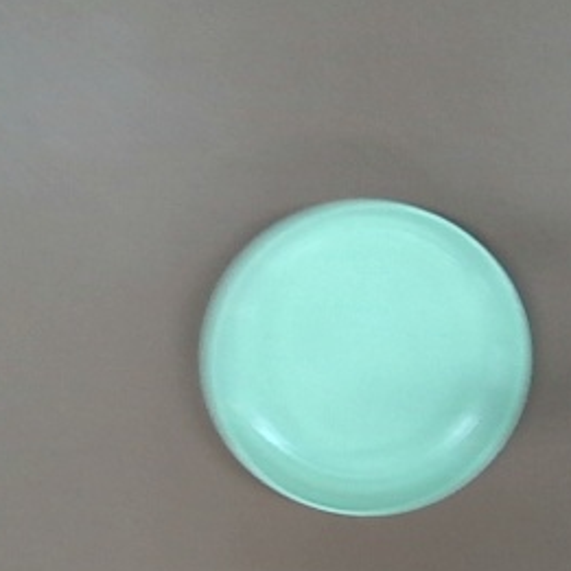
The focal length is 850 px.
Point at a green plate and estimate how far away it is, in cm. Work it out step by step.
Location: (366, 357)
Edge pixels: (200, 357), (532, 357)
Size in pixels = 532 - 200 = 332 px
Real size: about 20.5 cm
Depth = focal length * real size / size in pixels = 850 * 20.5 / 332 = 52.5 cm
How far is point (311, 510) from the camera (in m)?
0.579
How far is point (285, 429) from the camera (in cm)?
55.2
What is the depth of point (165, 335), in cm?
54.6
